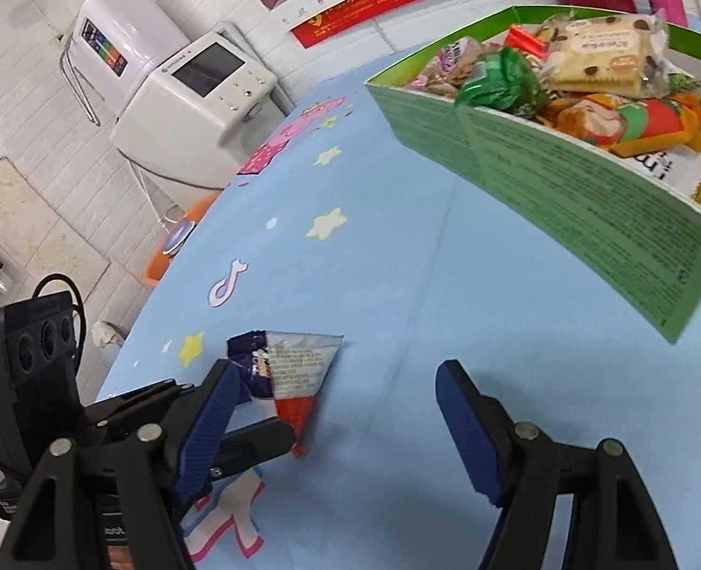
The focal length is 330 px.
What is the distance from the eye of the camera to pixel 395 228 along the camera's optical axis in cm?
22.3

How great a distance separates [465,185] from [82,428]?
0.923ft

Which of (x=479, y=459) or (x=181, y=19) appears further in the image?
(x=181, y=19)

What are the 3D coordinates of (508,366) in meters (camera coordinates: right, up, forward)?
(0.069, -0.036, 0.130)

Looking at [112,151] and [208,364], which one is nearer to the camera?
[208,364]

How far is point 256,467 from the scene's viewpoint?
16.3 centimetres

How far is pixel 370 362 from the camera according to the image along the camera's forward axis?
0.170 metres

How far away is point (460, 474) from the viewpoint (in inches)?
4.46

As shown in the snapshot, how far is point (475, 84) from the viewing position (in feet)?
0.419

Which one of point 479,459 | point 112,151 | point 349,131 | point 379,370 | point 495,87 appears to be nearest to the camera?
point 479,459

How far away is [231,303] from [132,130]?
0.711 m

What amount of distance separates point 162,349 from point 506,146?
1.139ft

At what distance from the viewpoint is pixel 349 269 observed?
0.731ft

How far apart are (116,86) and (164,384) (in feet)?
2.591

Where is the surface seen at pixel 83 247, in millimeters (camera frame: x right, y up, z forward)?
(-788, 107, 743)

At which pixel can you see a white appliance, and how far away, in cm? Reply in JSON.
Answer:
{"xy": [187, 86], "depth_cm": 52.2}

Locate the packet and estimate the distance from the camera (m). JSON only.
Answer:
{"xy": [296, 366], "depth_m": 0.162}

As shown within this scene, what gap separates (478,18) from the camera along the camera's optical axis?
40.8 centimetres

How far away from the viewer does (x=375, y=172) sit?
0.281 metres
